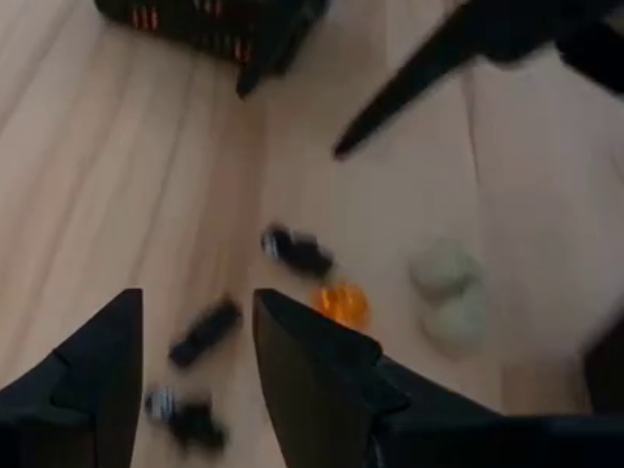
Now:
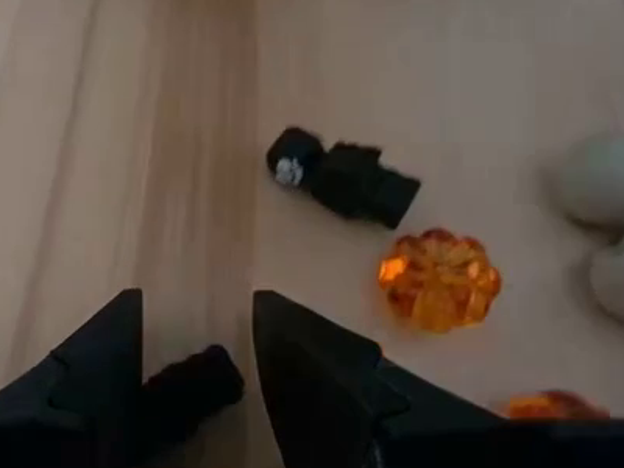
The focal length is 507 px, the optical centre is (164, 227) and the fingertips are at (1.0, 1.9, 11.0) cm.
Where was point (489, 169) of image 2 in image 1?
[379, 257]
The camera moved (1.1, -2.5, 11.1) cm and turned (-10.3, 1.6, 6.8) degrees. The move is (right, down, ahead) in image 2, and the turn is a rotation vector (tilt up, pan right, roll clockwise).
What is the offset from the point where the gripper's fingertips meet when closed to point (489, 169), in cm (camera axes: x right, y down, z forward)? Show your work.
Same point in image 1: (379, 257)
Lens distortion: small
Corrected for the turn = (379, 257) rotated by (10.3, -1.6, -6.8) degrees = (361, 141)
Disparity in x = 361 - 489 = -128 px
Pixels from centre = 361 - 164 = 197 px
Depth = (focal length * move right - pixels from centre * move ahead) / disparity = (507 * 1.1 - 197 * 11.1) / (-128) = (557.7 - 2186.7) / (-128) = -1629 / (-128) = 12.7 cm
Right of the camera = (x - centre x) * depth / focal length = (489 - 164) * 12.7 / 507 = 8.1 cm
Down from the camera = (y - centre y) * depth / focal length = (169 - 227) * 12.7 / 507 = -1.5 cm
From the fingertips = (right, down, depth) - fingertips = (8.1, -1.5, 12.7) - (1.0, 1.9, 11.0) = (7.1, -3.4, 1.7) cm
If I closed now, would that point be between the fingertips? no
